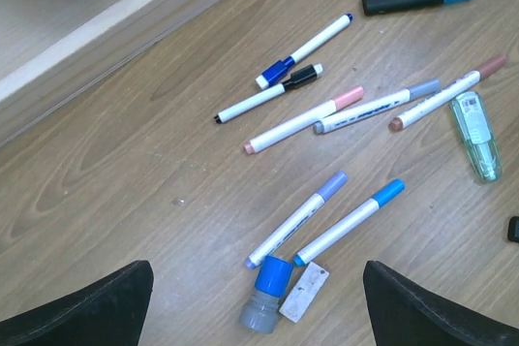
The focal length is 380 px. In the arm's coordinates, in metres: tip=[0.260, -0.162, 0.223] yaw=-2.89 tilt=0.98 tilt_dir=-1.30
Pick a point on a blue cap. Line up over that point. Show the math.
Blue cap: pixel (275, 272)
Where the gripper would land: (269, 265)
Error right in the image ≈ 0.005 m
Error up in the image ≈ -0.008 m
Image right, in the arm's axes = (cos(yaw), sin(yaw)) = (cos(-2.89), sin(-2.89)) = (-0.969, -0.249)
Image up, in the arm's axes = (-sin(yaw), cos(yaw)) = (0.249, -0.969)
Move = error right × image right + error up × image up = 0.005 × (-0.969, -0.249) + (-0.008) × (0.249, -0.969) = (-0.007, 0.007) m
Goal = tip + move = (0.260, -0.162) + (-0.007, 0.007) = (0.253, -0.155) m
Length of the move = √((-0.007)² + 0.007²) = 0.010 m
Lined up before moving (within 0.02 m)? 0.010 < 0.02, so yes
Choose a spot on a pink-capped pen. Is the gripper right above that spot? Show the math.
Pink-capped pen: pixel (268, 139)
Where the gripper would land: (269, 265)
Error right in the image ≈ -0.001 m
Error up in the image ≈ 0.116 m
Image right, in the arm's axes = (cos(yaw), sin(yaw)) = (cos(-2.89), sin(-2.89)) = (-0.969, -0.249)
Image up, in the arm's axes = (-sin(yaw), cos(yaw)) = (0.249, -0.969)
Move = error right × image right + error up × image up = -0.001 × (-0.969, -0.249) + 0.116 × (0.249, -0.969) = (0.030, -0.112) m
Goal = tip + move = (0.260, -0.162) + (0.030, -0.112) = (0.290, -0.274) m
Length of the move = √(0.030² + (-0.112)²) = 0.116 m
Lined up (within 0.02 m)? 0.116 ≥ 0.02, so no
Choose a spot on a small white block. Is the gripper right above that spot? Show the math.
Small white block: pixel (296, 303)
Where the gripper would land: (269, 265)
Error right in the image ≈ 0.024 m
Error up in the image ≈ -0.035 m
Image right, in the arm's axes = (cos(yaw), sin(yaw)) = (cos(-2.89), sin(-2.89)) = (-0.969, -0.249)
Image up, in the arm's axes = (-sin(yaw), cos(yaw)) = (0.249, -0.969)
Move = error right × image right + error up × image up = 0.024 × (-0.969, -0.249) + (-0.035) × (0.249, -0.969) = (-0.032, 0.028) m
Goal = tip + move = (0.260, -0.162) + (-0.032, 0.028) = (0.228, -0.134) m
Length of the move = √((-0.032)² + 0.028²) = 0.043 m
Lined up (within 0.02 m)? 0.043 ≥ 0.02, so no
